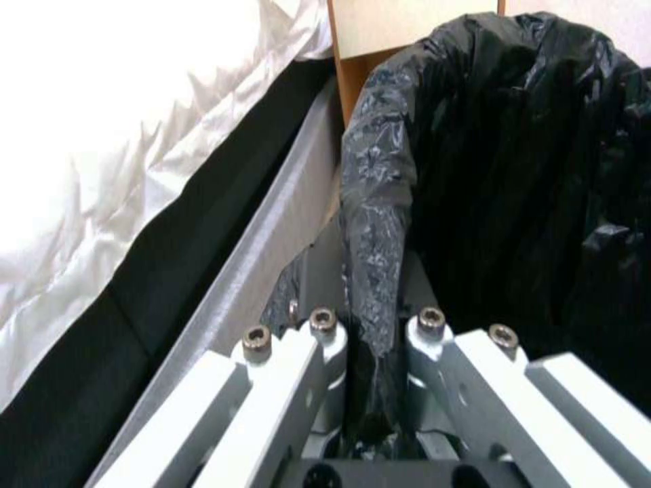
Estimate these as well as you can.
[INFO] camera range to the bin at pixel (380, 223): 0.10 metres
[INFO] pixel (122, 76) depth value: 0.34 metres
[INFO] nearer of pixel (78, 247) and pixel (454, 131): pixel (454, 131)
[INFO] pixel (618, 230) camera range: 0.18 metres
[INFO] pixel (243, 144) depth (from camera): 0.60 metres
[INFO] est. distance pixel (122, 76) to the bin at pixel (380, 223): 0.35 metres
